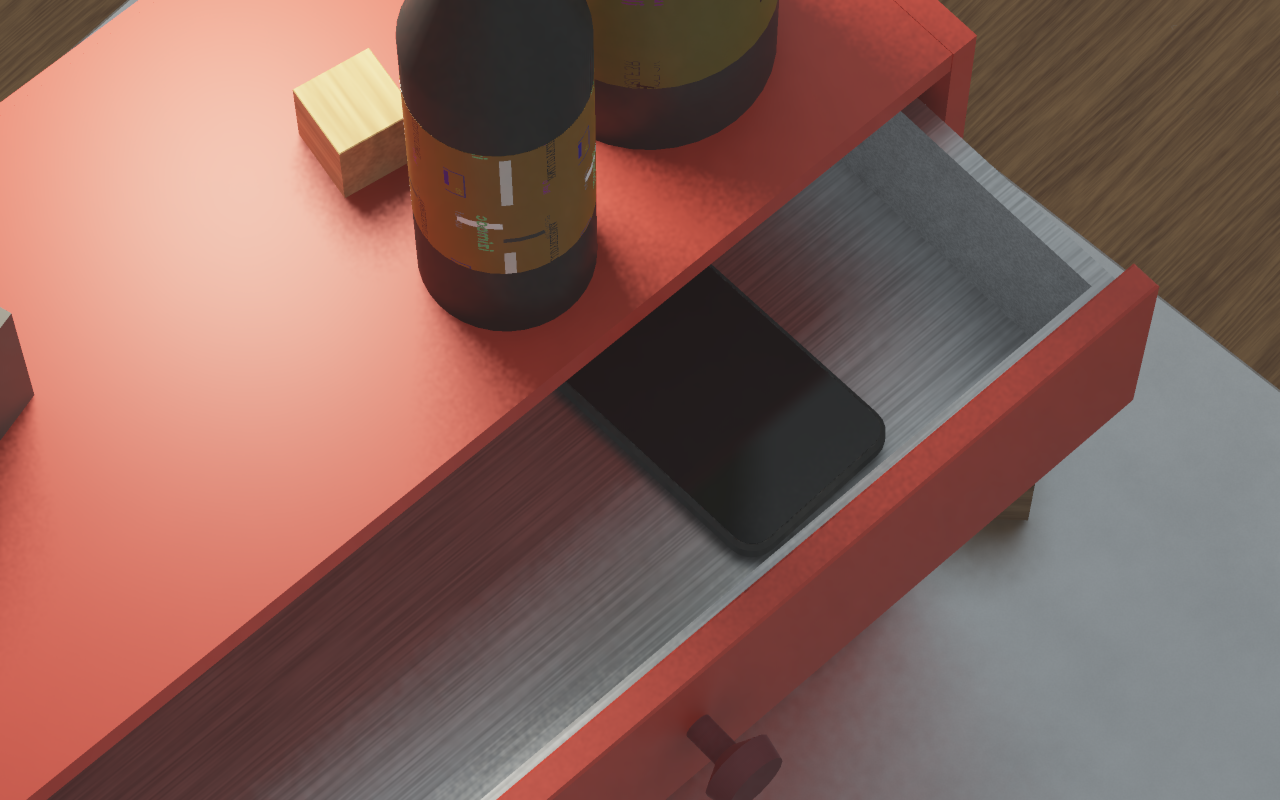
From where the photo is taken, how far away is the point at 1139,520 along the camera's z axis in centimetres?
182.2

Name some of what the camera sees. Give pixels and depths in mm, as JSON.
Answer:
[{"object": "cube", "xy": [353, 122], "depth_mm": 1399}]

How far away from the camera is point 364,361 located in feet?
4.57

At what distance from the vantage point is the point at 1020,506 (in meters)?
1.81

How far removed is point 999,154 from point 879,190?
138.2 centimetres

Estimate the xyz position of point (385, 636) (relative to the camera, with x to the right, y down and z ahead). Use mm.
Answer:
(-87, 81, 1454)

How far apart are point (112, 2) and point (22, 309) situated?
5.180 feet

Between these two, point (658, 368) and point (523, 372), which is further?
point (658, 368)

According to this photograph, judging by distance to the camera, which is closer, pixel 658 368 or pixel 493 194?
pixel 493 194

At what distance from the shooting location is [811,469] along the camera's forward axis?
4.834 feet

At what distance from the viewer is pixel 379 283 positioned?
4.610 feet

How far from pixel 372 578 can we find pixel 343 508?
0.326 feet

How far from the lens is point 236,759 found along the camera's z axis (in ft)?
4.70

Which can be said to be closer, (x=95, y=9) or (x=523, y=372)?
(x=523, y=372)

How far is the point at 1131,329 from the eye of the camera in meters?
1.43

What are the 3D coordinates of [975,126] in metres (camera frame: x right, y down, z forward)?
(0.230, -0.187, 2.907)

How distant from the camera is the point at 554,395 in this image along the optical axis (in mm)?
1496

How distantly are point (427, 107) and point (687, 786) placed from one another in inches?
21.66
